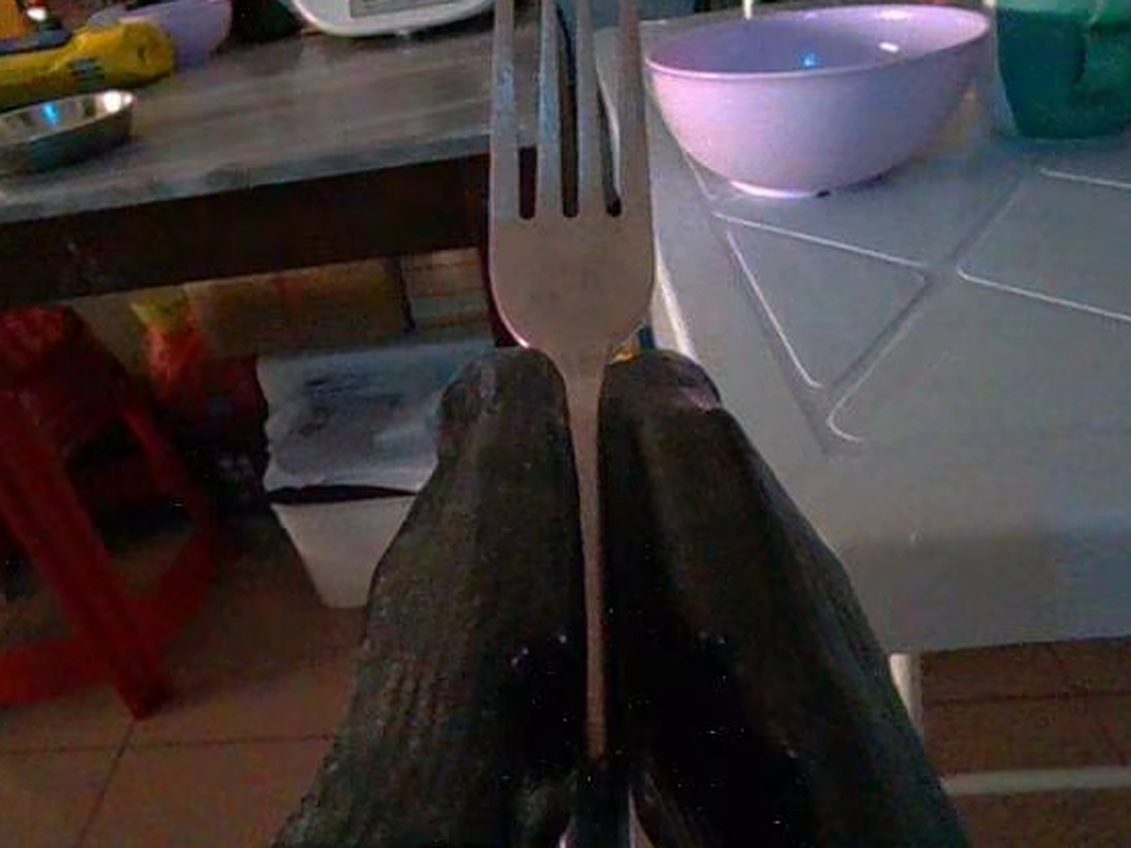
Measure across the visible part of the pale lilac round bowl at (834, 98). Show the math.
Physical size ≈ 11.9 cm
Edge pixels: (659, 109), (966, 91)
Size in the image = √((966 − 659)² + (109 − 91)²) = 308 px
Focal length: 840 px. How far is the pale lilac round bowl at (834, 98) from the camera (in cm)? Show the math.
Depth = focal length × physical size ÷ size in the image = 840 × 11.9 ÷ 308 = 32.5 cm
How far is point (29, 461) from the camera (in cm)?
91.5
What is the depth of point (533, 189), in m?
0.13
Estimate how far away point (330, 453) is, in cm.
105.0
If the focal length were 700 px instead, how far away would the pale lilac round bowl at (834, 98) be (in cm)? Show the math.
Depth = focal length × physical size ÷ size in the image = 700 × 11.9 ÷ 308 = 27.0 cm
